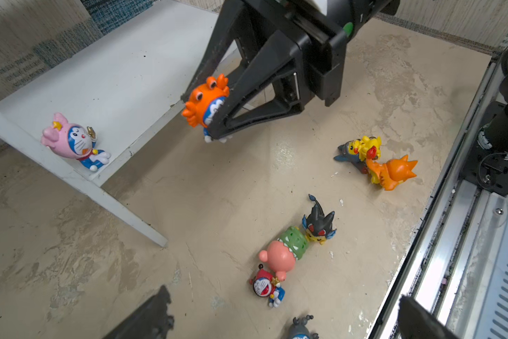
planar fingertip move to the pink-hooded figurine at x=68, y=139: left: 177 millimeters, then up: 26 millimeters
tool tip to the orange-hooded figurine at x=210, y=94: 135 millimeters
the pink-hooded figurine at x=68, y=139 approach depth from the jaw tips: 128 millimeters
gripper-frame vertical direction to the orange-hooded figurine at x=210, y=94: up
